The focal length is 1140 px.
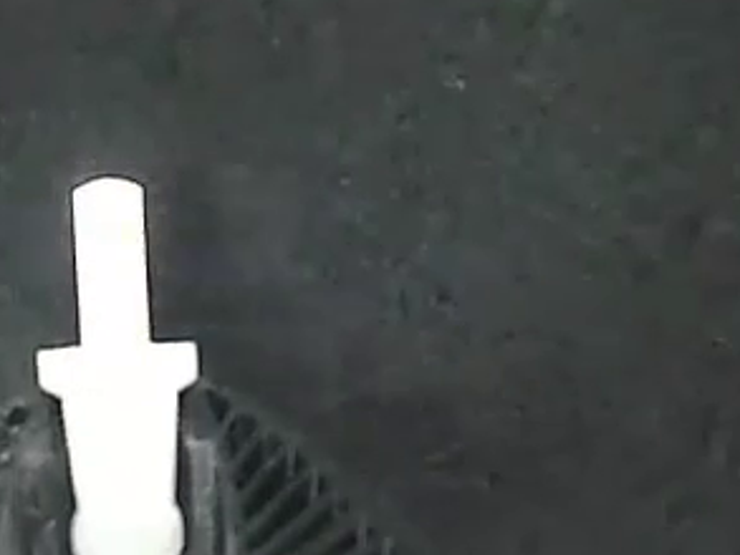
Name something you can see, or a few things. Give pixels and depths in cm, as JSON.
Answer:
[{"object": "plug", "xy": [109, 298], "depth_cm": 10.5}]

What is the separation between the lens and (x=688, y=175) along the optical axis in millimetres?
132

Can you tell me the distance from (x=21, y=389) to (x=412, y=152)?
0.162 ft

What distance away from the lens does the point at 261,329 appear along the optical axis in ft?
0.411

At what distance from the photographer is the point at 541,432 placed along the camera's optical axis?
137mm

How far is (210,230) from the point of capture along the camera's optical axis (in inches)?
4.77

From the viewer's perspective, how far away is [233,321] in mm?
124

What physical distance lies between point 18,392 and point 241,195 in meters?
0.032

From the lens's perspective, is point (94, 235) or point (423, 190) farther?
point (423, 190)

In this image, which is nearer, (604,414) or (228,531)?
(228,531)

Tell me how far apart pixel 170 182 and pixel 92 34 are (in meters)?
0.017

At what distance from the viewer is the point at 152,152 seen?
0.117 meters

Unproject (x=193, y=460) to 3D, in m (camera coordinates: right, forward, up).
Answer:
(-0.018, 0.114, -0.019)

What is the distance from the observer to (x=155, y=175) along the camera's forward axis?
118 millimetres

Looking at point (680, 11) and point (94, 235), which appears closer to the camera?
point (94, 235)

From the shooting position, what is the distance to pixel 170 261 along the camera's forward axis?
12.1 centimetres

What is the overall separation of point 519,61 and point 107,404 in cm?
5.6

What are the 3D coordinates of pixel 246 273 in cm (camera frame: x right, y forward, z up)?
(-1.3, 12.3, 0.0)
